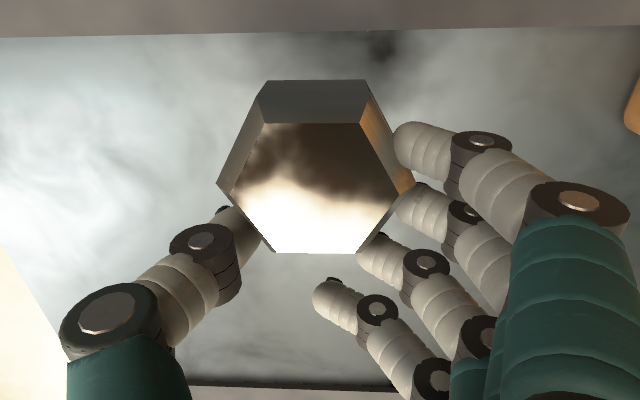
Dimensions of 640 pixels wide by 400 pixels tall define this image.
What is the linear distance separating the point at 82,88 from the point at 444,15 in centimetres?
20.3

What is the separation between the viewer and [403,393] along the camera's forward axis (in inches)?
4.80

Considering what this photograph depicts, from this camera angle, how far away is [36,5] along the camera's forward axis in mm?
184

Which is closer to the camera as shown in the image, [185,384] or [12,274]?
[185,384]

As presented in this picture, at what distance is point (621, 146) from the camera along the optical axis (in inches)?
8.59

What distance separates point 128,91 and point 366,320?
7.29 inches

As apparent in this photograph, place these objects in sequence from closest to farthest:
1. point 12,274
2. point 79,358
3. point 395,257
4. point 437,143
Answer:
1. point 79,358
2. point 437,143
3. point 395,257
4. point 12,274

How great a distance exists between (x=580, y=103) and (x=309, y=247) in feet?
0.59

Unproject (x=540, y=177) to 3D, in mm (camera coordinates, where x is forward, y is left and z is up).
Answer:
(84, -50, 5)

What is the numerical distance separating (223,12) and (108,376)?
16.6 centimetres

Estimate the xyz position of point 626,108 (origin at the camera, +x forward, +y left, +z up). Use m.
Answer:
(0.203, -0.168, 0.050)

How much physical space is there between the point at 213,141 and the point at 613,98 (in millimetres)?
230

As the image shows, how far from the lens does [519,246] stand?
7.2 cm

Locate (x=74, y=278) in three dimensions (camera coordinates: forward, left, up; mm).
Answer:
(300, 199, -64)

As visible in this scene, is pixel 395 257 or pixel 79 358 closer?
pixel 79 358

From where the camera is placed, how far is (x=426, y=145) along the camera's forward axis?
0.365 ft

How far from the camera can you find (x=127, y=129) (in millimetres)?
228

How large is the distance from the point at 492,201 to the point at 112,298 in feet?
0.33

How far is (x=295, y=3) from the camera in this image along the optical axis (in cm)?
17.8

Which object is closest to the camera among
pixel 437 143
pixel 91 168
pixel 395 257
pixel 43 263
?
pixel 437 143

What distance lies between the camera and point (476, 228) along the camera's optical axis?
4.25 inches

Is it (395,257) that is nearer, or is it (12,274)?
(395,257)

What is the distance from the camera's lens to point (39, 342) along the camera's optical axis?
5.705ft
